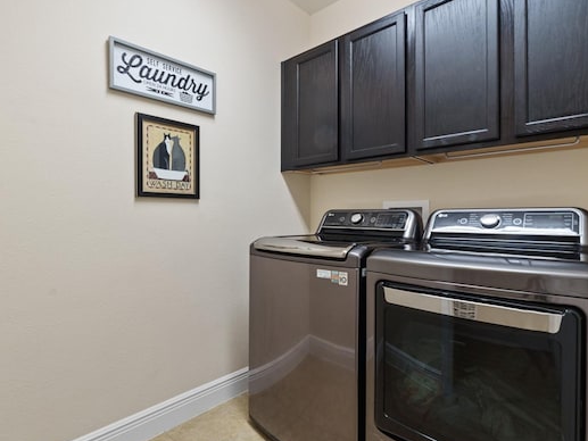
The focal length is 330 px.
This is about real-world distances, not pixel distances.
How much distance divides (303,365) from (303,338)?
0.39 feet

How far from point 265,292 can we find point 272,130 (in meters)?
1.15

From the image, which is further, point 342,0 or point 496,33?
point 342,0

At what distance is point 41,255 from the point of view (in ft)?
4.44

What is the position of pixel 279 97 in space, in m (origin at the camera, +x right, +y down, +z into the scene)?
(-0.10, -0.85, 2.28)

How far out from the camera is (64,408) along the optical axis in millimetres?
1414

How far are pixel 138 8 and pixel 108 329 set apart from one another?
4.94 ft

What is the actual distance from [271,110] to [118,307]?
1471 mm

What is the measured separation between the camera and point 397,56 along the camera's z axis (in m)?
1.66

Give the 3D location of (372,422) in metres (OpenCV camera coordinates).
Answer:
(0.29, 0.75, 1.21)

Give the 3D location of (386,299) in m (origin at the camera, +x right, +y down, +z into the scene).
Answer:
(0.33, 0.28, 1.16)

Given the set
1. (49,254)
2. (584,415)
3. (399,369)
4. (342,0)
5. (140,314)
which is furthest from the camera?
(342,0)

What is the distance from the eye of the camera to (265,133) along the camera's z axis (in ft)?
7.19

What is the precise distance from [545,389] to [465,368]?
20 cm

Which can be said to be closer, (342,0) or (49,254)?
(49,254)

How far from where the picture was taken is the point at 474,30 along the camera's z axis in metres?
1.40

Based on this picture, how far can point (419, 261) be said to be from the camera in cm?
109

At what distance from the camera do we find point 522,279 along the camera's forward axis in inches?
34.7

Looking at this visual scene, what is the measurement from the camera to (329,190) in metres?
2.41

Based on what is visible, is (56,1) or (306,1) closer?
(56,1)

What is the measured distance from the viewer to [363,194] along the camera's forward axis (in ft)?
7.25

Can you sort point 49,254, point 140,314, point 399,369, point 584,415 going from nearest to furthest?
point 584,415
point 399,369
point 49,254
point 140,314

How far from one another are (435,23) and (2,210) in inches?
77.7
